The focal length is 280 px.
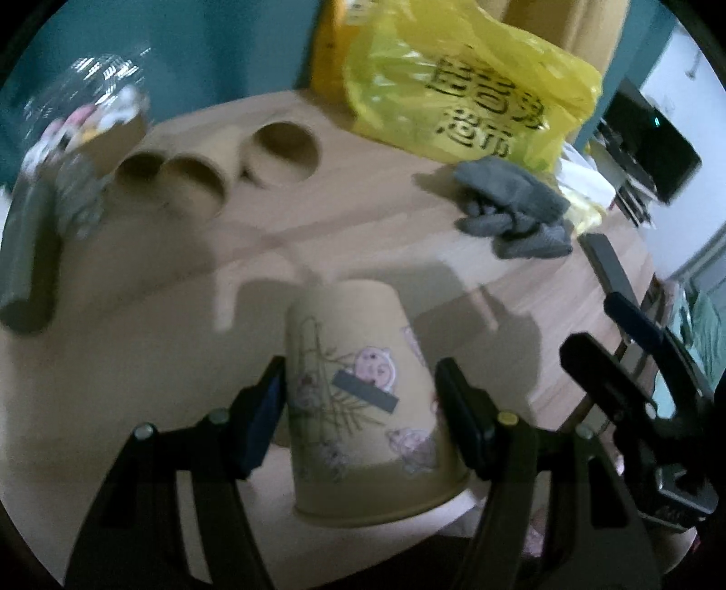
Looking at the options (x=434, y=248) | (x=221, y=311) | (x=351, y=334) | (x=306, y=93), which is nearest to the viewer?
(x=351, y=334)

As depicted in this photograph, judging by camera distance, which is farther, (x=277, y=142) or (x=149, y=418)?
(x=277, y=142)

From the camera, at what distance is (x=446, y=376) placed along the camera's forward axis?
96 mm

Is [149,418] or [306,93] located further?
[306,93]

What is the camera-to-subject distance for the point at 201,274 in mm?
190

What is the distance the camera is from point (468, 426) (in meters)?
0.07

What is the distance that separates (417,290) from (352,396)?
145mm

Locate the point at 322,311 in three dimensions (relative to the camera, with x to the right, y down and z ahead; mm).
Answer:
(-15, 8, 115)

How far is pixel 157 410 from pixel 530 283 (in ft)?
1.08

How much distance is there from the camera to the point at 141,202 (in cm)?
21.2

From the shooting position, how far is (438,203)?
26.6 cm

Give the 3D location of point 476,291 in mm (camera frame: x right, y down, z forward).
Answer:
(100, -1, 227)

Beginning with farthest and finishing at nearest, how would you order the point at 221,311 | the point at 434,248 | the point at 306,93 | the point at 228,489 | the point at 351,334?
the point at 306,93, the point at 434,248, the point at 221,311, the point at 351,334, the point at 228,489

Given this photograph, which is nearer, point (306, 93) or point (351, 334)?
point (351, 334)

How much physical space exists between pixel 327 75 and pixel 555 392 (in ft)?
1.65

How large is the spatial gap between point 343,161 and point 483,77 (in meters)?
0.20

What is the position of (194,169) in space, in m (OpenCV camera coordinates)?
(-0.163, -0.122, 0.221)

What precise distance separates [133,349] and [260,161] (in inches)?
8.16

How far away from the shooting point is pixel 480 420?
0.236 ft

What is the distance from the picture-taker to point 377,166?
28.0cm

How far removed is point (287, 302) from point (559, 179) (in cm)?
32.5

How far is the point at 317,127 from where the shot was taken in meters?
0.31

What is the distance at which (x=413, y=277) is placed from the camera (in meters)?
0.23
